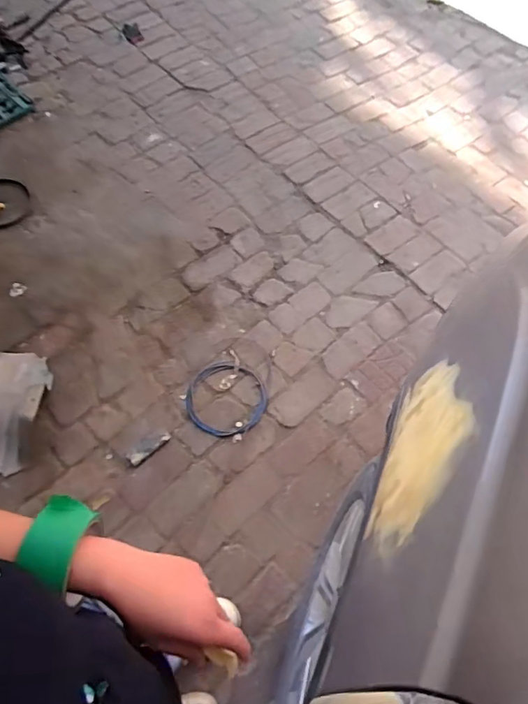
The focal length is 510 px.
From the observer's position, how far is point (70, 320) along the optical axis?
5.756 feet

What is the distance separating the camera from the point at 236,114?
2162 mm

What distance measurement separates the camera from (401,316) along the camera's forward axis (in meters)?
1.774

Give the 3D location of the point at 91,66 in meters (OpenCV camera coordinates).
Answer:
(-0.802, -1.332, 2.379)

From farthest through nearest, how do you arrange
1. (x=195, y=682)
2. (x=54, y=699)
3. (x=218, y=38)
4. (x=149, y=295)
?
(x=218, y=38)
(x=149, y=295)
(x=195, y=682)
(x=54, y=699)

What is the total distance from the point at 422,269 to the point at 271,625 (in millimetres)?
1268

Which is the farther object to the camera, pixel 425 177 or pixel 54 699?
pixel 425 177

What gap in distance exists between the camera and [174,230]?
1907 mm

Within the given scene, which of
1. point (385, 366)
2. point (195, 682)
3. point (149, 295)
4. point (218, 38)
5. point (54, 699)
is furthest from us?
point (218, 38)

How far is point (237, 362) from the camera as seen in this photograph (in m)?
1.681

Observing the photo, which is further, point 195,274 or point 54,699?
point 195,274

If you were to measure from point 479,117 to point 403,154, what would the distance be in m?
0.395

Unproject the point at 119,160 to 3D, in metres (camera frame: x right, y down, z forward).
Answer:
(-0.595, -0.784, 2.097)

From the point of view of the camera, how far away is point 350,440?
1.568 m

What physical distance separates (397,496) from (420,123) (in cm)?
202.1

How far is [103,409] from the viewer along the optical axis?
159.5 centimetres

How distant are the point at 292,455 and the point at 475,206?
128.1 centimetres

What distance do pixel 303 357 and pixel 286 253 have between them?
1.414 ft

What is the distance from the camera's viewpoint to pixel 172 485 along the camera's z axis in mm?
1487

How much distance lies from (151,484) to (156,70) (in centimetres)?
184.0

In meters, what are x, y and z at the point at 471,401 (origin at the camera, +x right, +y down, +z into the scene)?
(0.247, 0.059, 0.607)

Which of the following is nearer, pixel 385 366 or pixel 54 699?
pixel 54 699

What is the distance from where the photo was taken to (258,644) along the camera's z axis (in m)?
1.320
